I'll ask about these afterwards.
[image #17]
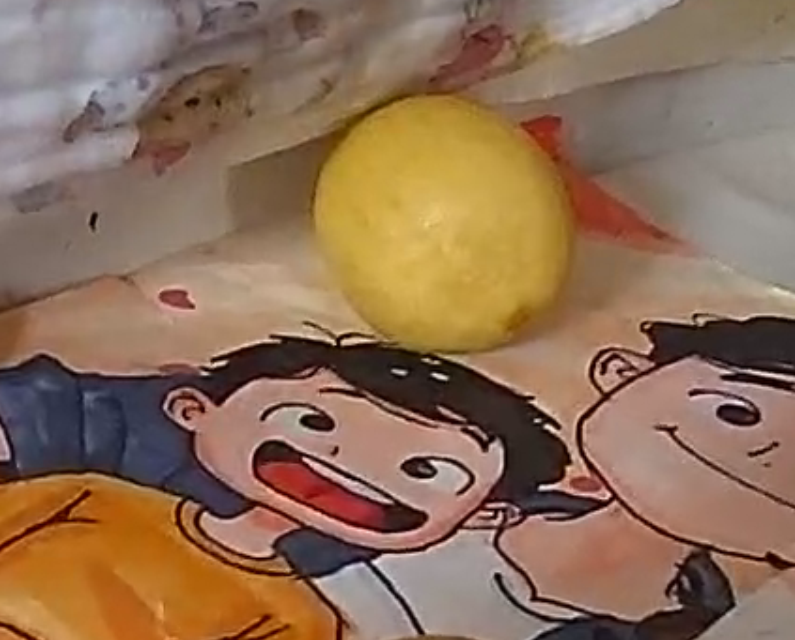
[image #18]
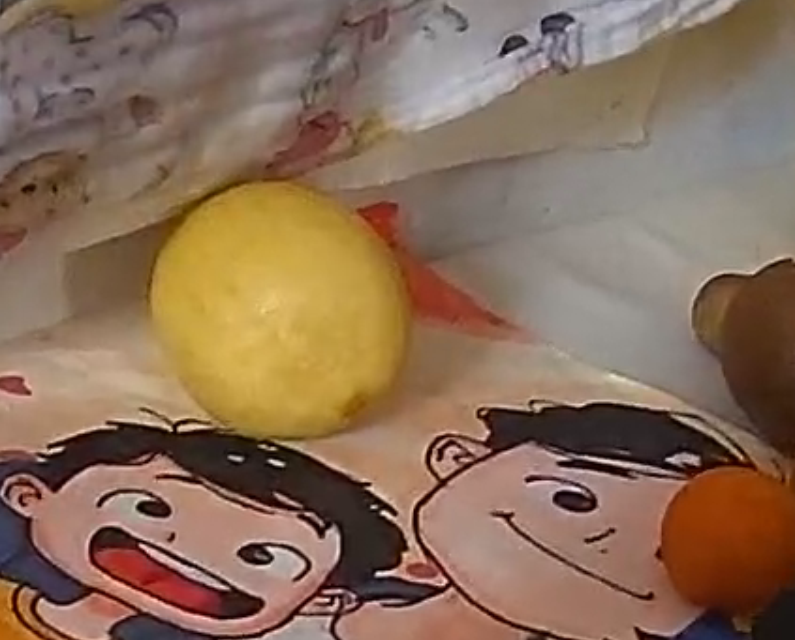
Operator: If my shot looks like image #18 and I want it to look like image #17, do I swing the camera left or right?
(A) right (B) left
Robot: B
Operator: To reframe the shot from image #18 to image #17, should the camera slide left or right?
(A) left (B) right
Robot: A
